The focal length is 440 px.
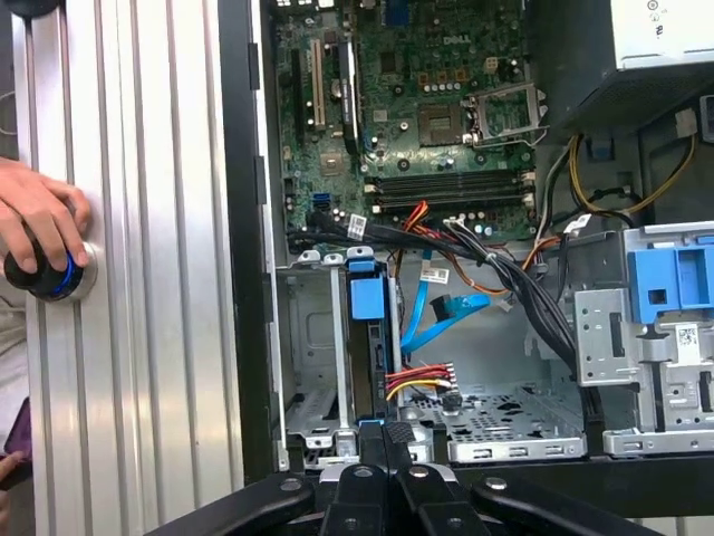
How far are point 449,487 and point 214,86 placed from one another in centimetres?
46.9

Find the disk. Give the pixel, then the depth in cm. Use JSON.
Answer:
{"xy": [366, 299], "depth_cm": 29.2}

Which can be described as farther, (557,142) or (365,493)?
(557,142)

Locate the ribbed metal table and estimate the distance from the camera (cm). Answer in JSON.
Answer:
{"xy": [146, 279], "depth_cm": 46.5}

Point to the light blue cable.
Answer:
[442, 313]

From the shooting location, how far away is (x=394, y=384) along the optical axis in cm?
29.0

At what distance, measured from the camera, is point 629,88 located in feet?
1.036

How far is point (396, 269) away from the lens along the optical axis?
1.252ft

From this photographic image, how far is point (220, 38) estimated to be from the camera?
0.932 ft

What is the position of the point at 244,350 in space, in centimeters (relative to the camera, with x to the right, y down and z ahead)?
(-6.9, 4.8, 27.8)

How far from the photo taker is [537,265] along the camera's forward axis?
396 mm

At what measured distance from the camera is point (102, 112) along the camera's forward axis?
471mm

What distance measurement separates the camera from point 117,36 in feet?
1.553

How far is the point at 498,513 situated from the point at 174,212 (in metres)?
0.440

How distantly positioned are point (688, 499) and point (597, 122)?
29.2 centimetres

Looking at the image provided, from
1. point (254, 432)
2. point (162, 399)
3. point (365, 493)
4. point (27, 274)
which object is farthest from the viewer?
point (162, 399)

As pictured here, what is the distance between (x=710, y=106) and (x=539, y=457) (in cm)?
24.9

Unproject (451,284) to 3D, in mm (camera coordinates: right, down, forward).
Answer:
(97, 11, 443)

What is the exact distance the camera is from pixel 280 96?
444 millimetres

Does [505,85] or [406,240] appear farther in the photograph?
[505,85]
